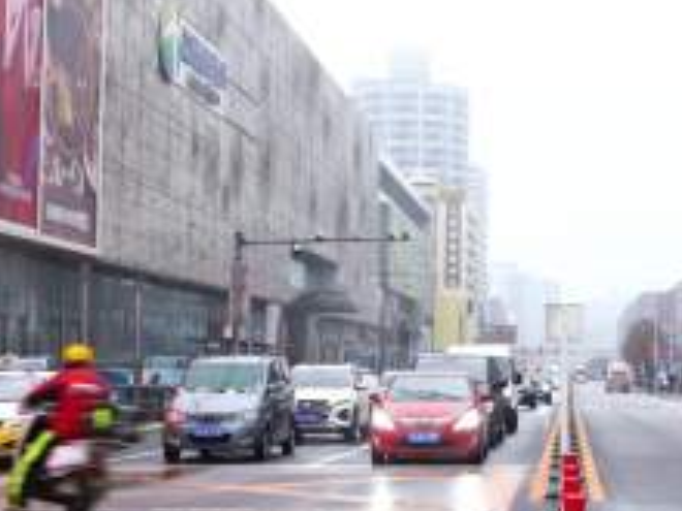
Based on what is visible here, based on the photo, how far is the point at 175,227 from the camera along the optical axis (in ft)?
228

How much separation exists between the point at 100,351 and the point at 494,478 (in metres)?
43.3

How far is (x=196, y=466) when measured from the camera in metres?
23.3

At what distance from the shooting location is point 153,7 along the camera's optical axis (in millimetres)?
65240

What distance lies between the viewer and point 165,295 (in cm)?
6995

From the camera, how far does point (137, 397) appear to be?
3937cm

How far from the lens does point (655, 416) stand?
48493mm

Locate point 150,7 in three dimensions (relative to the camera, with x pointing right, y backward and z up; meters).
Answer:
(-8.06, -64.81, 10.64)

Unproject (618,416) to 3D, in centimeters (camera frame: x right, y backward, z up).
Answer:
(930, -4846, -541)

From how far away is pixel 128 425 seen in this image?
121ft

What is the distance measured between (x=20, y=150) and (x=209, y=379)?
2809 centimetres

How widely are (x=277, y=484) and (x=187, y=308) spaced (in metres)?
55.3

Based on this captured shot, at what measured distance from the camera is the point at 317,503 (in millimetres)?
16224

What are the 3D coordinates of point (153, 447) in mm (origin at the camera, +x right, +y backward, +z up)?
(-3731, -30220, -3892)

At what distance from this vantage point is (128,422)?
37.2 metres
